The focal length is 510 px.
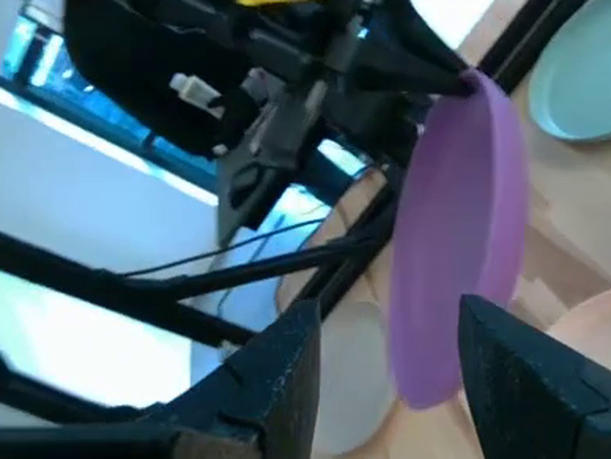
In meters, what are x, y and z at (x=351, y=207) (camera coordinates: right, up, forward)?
(0.076, 0.035, 0.814)

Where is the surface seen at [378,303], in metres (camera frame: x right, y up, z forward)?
(0.094, -0.094, 0.643)

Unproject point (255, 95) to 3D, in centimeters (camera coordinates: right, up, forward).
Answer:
(-11.8, 32.8, 126.7)

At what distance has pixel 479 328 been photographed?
0.287 ft

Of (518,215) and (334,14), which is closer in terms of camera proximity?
(518,215)

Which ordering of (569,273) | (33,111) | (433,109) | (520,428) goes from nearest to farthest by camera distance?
(520,428), (433,109), (569,273), (33,111)

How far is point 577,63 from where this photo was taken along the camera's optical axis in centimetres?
52.1

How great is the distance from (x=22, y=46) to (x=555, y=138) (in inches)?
130.49

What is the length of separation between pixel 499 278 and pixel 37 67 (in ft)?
11.518

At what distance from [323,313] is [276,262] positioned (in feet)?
0.372

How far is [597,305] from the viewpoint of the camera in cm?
38.0

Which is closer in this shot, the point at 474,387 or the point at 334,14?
the point at 474,387

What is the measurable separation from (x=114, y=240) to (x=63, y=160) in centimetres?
57.7

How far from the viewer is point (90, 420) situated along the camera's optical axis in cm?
78.4

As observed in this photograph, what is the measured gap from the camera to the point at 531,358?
73 millimetres

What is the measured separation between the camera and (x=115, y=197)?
337.2 cm

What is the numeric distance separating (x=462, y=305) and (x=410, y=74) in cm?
21.7

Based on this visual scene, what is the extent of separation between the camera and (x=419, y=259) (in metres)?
0.345

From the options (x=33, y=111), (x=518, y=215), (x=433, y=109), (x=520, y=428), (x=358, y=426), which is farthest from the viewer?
(x=33, y=111)

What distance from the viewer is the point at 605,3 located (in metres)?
0.513

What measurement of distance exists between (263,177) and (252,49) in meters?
0.735

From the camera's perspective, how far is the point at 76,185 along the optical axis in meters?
3.287

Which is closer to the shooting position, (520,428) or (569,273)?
(520,428)
